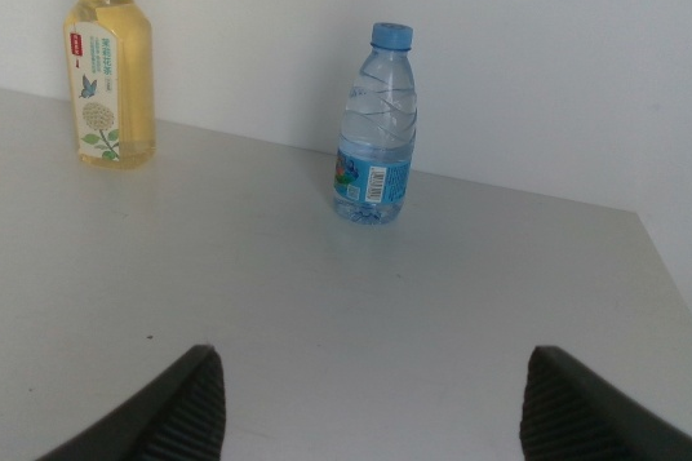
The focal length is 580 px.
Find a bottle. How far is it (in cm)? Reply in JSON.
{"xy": [377, 137], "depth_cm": 48.4}
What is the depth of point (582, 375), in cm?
10.0
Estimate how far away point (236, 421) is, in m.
0.307
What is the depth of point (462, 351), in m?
0.384
